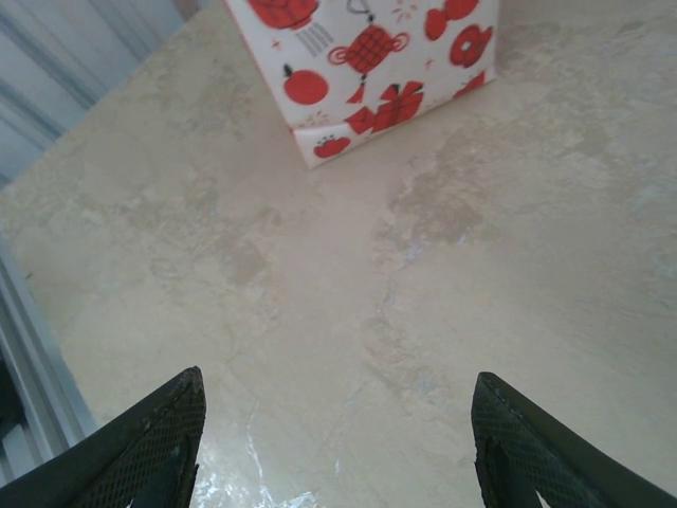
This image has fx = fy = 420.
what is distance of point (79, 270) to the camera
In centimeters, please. 47.2
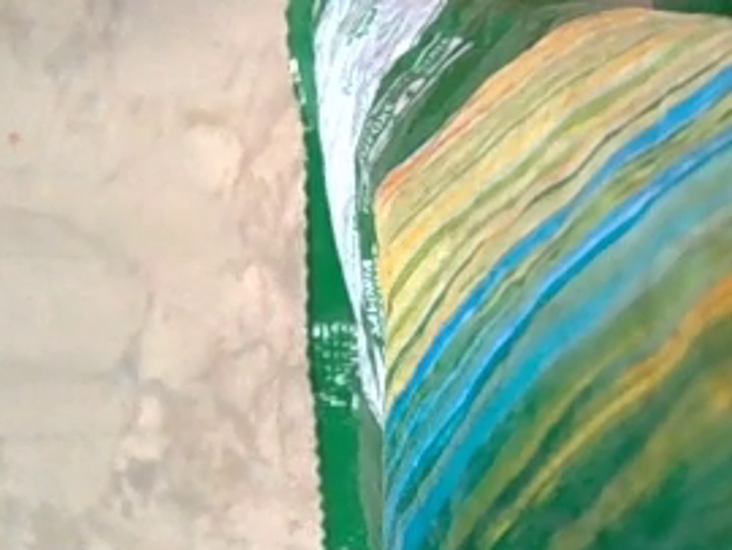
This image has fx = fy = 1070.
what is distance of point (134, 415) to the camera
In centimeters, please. 30.7
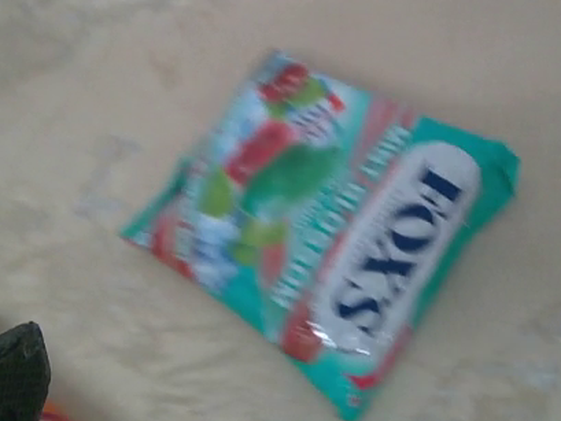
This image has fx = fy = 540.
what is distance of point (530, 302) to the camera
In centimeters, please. 22.5
